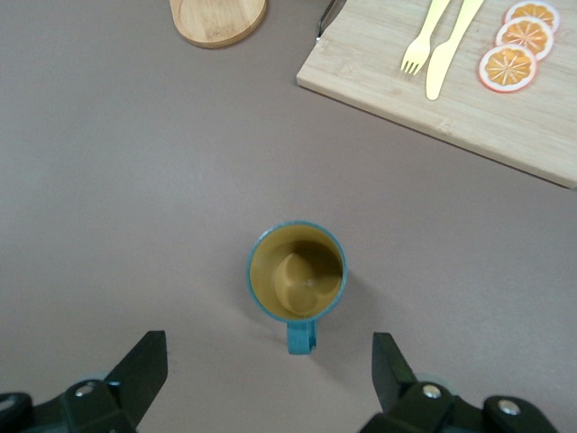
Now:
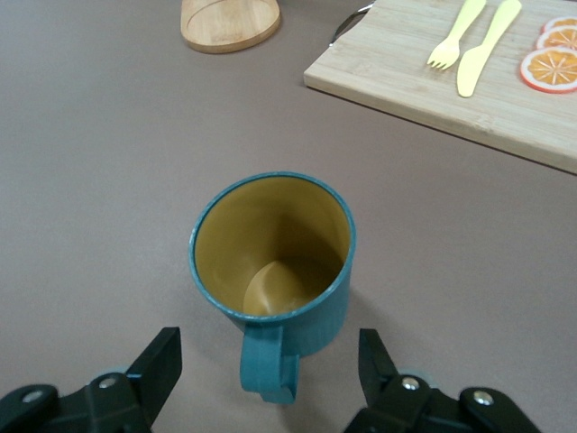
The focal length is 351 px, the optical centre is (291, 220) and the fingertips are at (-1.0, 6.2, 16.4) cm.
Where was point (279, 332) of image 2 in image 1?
[307, 325]
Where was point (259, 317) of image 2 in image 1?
[295, 321]
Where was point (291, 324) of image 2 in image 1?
[316, 319]
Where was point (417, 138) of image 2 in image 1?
[393, 137]
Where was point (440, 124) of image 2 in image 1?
[411, 125]
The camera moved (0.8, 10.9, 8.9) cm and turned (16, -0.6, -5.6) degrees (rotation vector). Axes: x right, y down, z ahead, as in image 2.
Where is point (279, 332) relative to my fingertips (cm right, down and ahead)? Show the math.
Match in image 1: (307, 325)
Lens distortion: small
Without the rotation = (307, 325) rotated by (-16, 0.6, 5.6) degrees = (296, 446)
Parallax in y = 446 - 332 = 114 px
Pixels from centre = 446 - 220 = 226 px
Depth = (focal length · move down - pixels from centre · move ahead) / parallax = (351 · 10.9 - 226 · 8.9) / 114 = (3825.9 - 2011.4) / 114 = 1814.5 / 114 = 15.9 cm
Right of the camera = (x - centre x) · depth / focal length = (279 - 291) · 15.9 / 351 = -0.5 cm
Down from the camera = (y - centre y) · depth / focal length = (332 - 220) · 15.9 / 351 = 5.1 cm
From the fingertips = (right, down, depth) - fingertips = (-0.5, 5.1, 15.9) - (-1.0, 6.2, 16.4) = (0.5, -1.1, -0.5) cm
Between the fingers? maybe
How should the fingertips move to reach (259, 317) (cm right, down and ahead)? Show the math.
Match in image 1: (295, 321)
Lens distortion: small
Without the rotation = (295, 321) rotated by (-16, 0.6, 5.6) degrees = (283, 440)
Parallax in y = 440 - 317 = 123 px
Pixels from centre = 440 - 220 = 220 px
Depth = (focal length · move down - pixels from centre · move ahead) / parallax = (351 · 10.9 - 220 · 8.9) / 123 = (3825.9 - 1958) / 123 = 1867.9 / 123 = 15.2 cm
Right of the camera = (x - centre x) · depth / focal length = (259 - 291) · 15.2 / 351 = -1.4 cm
Down from the camera = (y - centre y) · depth / focal length = (317 - 220) · 15.2 / 351 = 4.2 cm
From the fingertips = (right, down, depth) - fingertips = (-1.4, 4.2, 15.2) - (-1.0, 6.2, 16.4) = (-0.4, -2.0, -1.2) cm
Between the fingers? no
